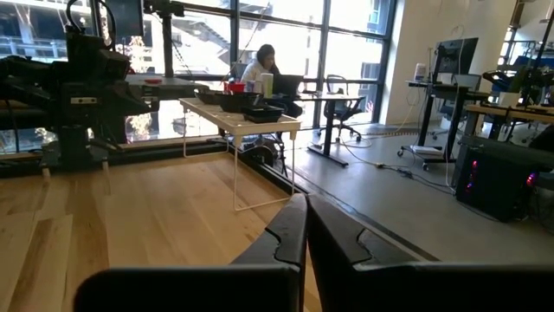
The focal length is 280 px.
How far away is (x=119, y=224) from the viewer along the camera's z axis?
43.3 cm

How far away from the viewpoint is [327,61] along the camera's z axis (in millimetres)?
4138

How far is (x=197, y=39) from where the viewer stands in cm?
315.4

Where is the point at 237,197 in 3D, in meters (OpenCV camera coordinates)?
(-0.086, 0.078, 0.548)

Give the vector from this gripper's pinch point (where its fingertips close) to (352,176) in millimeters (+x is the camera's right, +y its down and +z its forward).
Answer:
(760, 193, 2948)

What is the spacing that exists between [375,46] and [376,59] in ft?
0.680

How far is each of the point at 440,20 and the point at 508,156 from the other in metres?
2.999

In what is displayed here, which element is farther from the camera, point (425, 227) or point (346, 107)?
point (346, 107)

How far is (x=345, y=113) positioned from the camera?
4.072 meters

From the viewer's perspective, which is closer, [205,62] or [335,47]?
[205,62]

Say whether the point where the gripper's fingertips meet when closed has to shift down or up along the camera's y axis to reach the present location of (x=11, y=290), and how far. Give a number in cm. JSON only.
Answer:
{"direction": "down", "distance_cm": 12.6}

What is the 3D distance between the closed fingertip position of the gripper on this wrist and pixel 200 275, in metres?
0.078

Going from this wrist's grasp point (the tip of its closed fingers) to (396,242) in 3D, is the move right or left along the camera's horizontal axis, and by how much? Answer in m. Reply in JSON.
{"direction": "right", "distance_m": 0.779}

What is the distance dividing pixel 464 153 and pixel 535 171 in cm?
52.4

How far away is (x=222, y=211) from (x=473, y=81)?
3.582 m

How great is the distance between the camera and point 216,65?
10.870 ft

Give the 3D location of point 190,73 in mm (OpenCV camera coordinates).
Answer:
(-1044, -958, 3207)

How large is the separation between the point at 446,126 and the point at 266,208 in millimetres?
4576

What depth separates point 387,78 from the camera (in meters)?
4.589

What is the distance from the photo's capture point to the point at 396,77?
14.858 feet

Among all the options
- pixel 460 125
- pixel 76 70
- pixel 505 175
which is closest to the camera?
pixel 76 70

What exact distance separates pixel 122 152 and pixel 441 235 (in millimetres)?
2138

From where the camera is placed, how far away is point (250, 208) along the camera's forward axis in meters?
0.510

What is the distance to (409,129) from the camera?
4.844 m

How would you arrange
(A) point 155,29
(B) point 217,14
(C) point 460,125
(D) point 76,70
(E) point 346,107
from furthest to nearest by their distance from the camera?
1. (E) point 346,107
2. (C) point 460,125
3. (B) point 217,14
4. (A) point 155,29
5. (D) point 76,70

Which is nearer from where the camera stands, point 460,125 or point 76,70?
point 76,70

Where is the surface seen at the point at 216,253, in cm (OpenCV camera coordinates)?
(-8.9, 13.3, 38.4)
